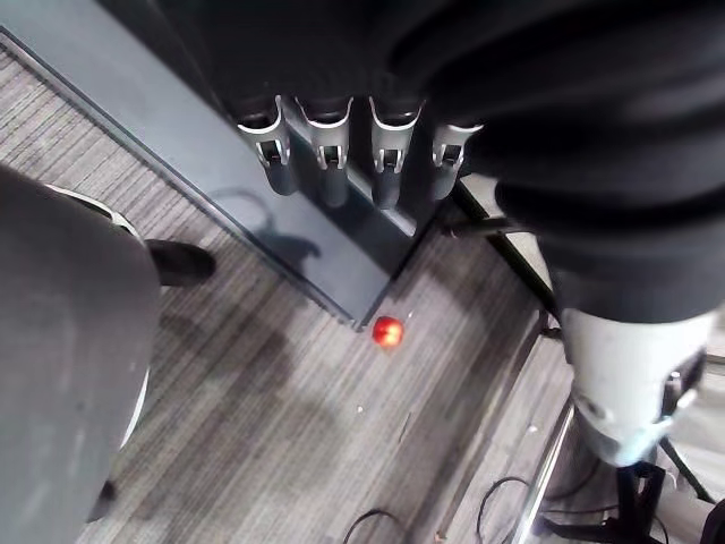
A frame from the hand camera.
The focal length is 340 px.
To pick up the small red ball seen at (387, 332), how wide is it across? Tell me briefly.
Maybe 61 mm.
